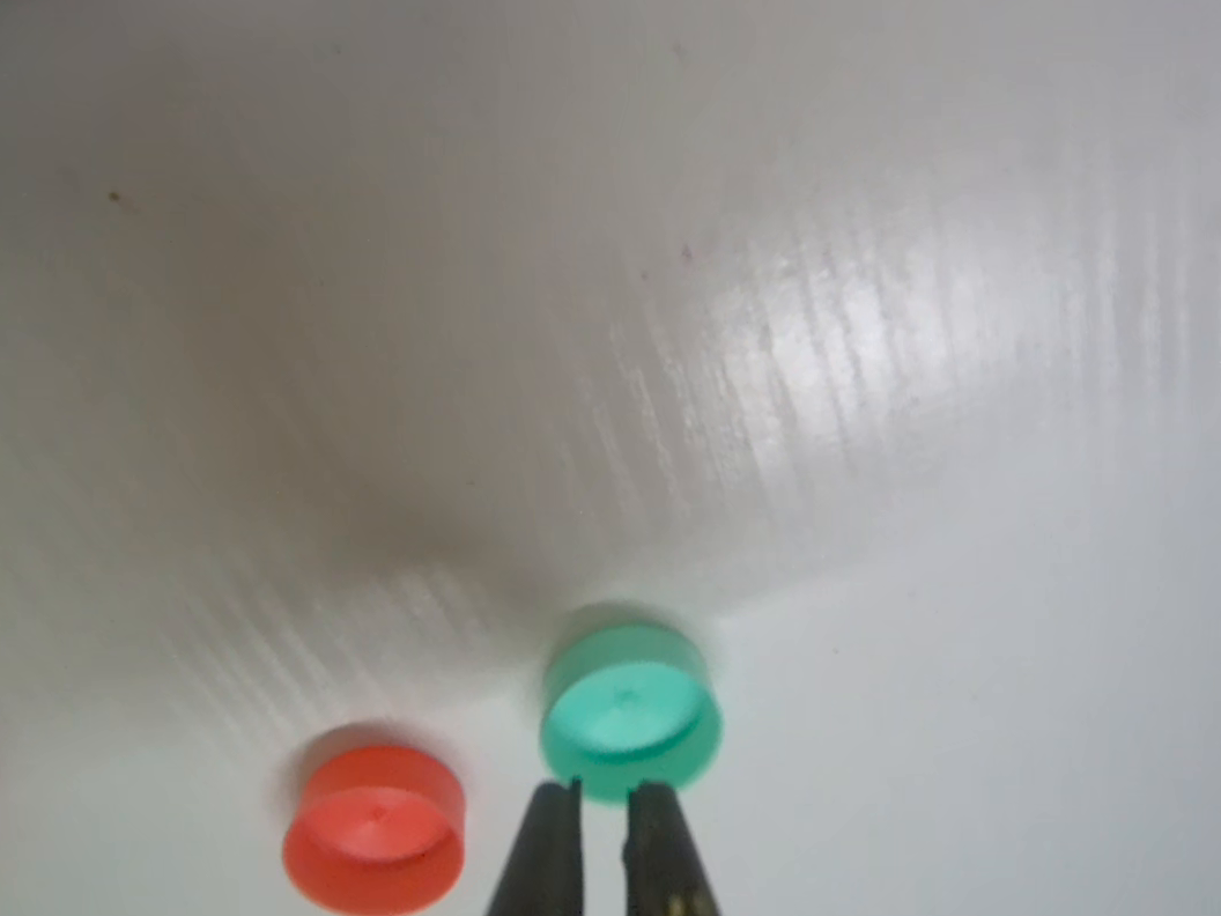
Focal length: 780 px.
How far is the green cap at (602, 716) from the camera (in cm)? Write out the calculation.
Actual size ≈ 2.5 cm
Edge pixels: (540, 732), (711, 690)
Apparent size = √((711 - 540)² + (732 - 690)²) = 176 px
Distance from the camera = focal length · actual size / apparent size = 780 · 2.5 / 176 = 11.1 cm
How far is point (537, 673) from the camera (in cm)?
11.4
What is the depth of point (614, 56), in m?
0.082
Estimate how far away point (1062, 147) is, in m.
0.090
